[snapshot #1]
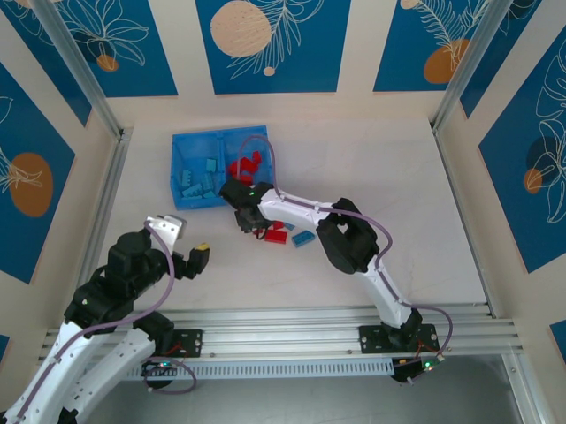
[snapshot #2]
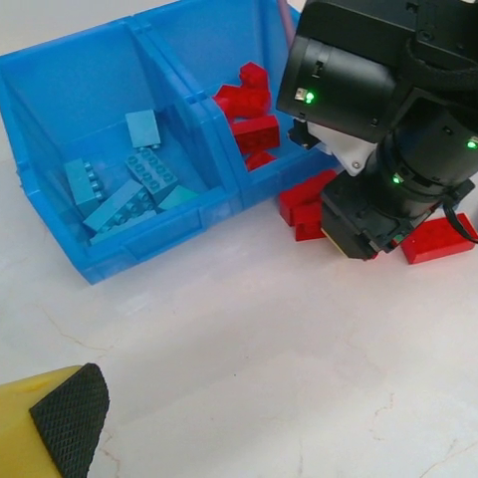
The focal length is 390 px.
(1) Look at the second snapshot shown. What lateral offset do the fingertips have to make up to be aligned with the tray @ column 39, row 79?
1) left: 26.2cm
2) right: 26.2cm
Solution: 1) left: 26.2cm
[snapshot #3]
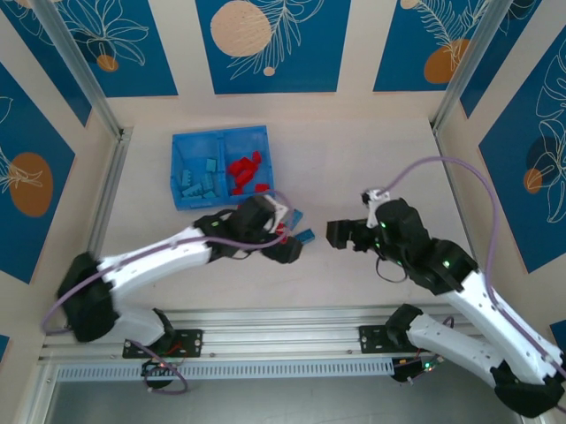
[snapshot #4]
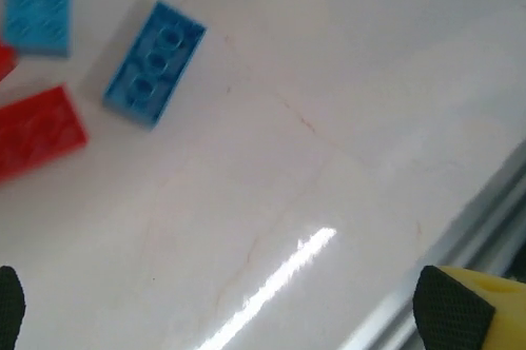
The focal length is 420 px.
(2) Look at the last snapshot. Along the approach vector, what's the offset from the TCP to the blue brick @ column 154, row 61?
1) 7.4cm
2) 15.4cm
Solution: 2) 15.4cm
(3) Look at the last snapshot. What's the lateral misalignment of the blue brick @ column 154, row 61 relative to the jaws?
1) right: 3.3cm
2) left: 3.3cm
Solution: 2) left: 3.3cm
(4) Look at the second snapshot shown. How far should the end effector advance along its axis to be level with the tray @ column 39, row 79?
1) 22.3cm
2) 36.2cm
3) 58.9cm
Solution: 2) 36.2cm
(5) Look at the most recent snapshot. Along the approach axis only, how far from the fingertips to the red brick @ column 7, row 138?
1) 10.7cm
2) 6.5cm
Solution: 1) 10.7cm
